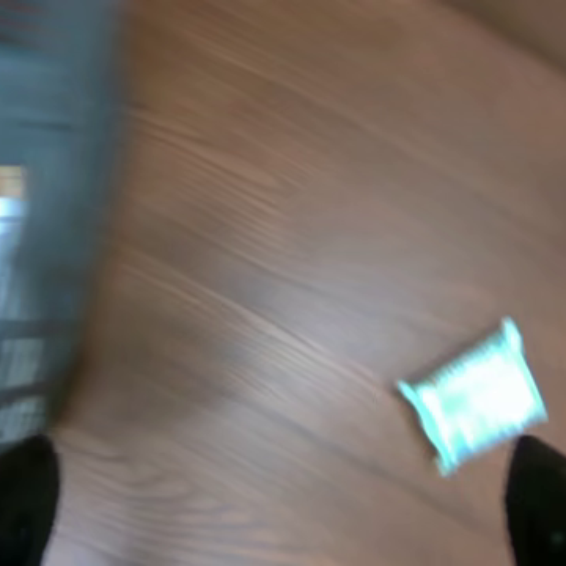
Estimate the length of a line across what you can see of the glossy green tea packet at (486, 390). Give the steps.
Physical size ≈ 11.5 cm
Endpoints: (424, 427), (527, 367)
Size in the image = √((527 - 424)² + (427 - 367)²) = 119 px
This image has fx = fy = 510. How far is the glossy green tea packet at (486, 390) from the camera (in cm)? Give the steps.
Distance = focal length × physical size / size in the image = 510 × 11.5 / 119 = 49.3 cm
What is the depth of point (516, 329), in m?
0.499
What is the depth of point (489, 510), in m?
0.479
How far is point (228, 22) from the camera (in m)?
0.496
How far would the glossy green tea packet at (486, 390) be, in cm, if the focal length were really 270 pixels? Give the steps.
Distance = focal length × physical size / size in the image = 270 × 11.5 / 119 = 26.1 cm
